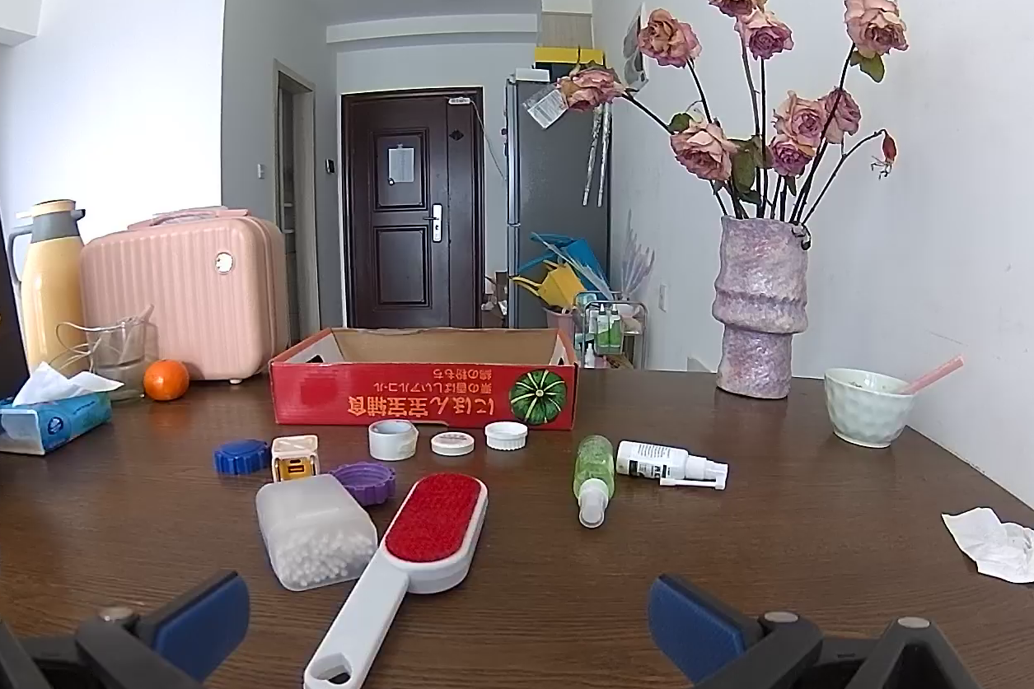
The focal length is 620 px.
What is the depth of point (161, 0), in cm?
241.7
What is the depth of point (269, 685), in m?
0.28
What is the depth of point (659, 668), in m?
0.29
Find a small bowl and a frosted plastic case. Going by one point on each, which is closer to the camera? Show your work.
Small bowl: at (867, 408), depth ≈ 55.2 cm
Frosted plastic case: at (318, 535), depth ≈ 36.2 cm
Compare the depths: 36.2 < 55.2
Closer: frosted plastic case
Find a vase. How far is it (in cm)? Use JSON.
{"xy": [762, 253], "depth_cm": 68.9}
